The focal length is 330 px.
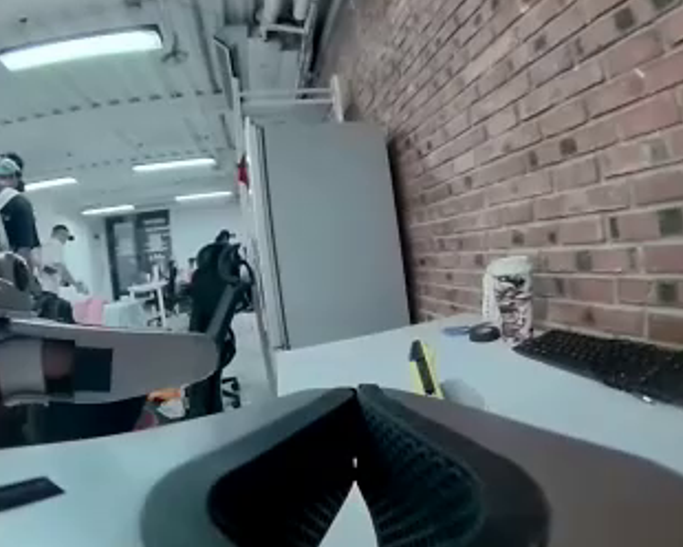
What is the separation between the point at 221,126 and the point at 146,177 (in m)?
1.10

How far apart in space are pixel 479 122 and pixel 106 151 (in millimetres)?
4342

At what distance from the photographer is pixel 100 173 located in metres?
3.49

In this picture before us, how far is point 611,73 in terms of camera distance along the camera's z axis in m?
0.41

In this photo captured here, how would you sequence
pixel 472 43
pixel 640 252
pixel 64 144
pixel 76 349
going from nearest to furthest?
pixel 76 349 → pixel 640 252 → pixel 472 43 → pixel 64 144

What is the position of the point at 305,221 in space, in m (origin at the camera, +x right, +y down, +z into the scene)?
(-0.131, -0.183, 1.177)

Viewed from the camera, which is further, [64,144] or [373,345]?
[64,144]

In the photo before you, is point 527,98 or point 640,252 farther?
point 527,98

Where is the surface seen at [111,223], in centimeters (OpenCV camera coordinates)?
(-277.7, -52.4, 357.3)

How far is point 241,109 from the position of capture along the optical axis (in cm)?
169.9

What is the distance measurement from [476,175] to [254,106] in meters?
1.38

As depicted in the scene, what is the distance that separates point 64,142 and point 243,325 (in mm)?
3102

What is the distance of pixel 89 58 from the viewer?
2.15 metres

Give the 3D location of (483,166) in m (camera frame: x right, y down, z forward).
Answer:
(0.381, -0.280, 0.815)

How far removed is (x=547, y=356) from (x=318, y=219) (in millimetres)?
865

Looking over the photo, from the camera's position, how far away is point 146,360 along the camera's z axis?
0.14 metres

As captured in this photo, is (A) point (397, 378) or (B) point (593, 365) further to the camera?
(A) point (397, 378)

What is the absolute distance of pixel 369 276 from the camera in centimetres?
125.1

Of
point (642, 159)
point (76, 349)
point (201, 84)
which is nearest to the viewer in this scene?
point (76, 349)

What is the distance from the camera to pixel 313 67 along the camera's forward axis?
7.935ft

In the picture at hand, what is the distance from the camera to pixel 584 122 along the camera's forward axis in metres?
0.49

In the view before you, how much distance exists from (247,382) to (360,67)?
92.89 inches

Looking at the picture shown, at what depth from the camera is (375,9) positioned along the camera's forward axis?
1.22 meters
